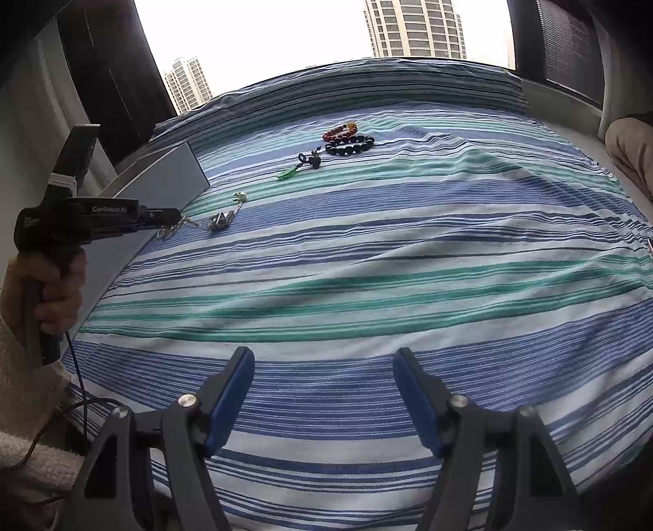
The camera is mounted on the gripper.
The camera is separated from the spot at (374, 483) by 10 cm.
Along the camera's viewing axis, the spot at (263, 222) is 27 cm out.
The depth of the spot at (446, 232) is 20 cm.
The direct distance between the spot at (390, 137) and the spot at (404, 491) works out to 44 cm.
